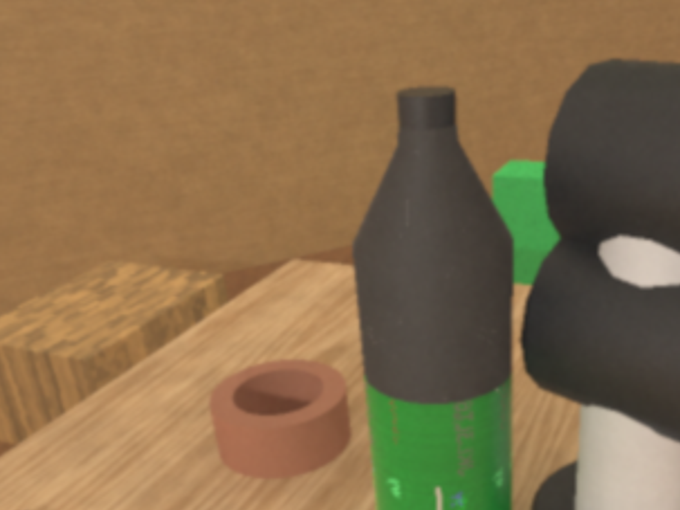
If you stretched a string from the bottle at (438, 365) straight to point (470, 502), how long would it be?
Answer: approx. 9.4 centimeters
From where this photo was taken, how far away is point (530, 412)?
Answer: approx. 67.8 centimeters
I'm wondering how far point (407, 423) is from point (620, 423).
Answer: approx. 12.4 centimeters
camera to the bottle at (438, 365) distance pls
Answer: approx. 40.8 centimeters
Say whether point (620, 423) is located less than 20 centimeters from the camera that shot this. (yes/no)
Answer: no
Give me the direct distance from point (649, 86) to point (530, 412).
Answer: approx. 35.6 centimeters
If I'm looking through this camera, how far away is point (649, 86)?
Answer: approx. 40.3 centimeters
